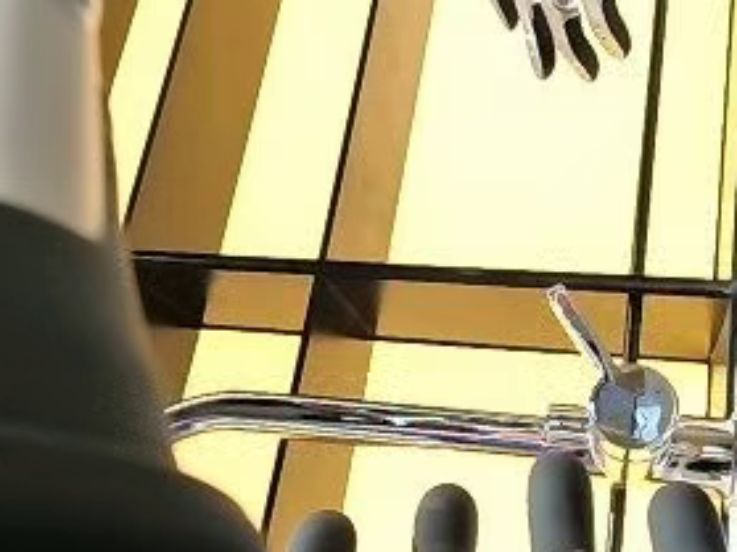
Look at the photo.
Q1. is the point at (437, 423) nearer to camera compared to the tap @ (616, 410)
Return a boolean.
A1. False

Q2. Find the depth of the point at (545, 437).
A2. 42.5 cm

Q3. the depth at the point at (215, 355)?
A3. 67.0 cm

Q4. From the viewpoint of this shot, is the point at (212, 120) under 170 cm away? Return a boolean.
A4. True

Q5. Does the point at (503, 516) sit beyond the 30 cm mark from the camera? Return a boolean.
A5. True

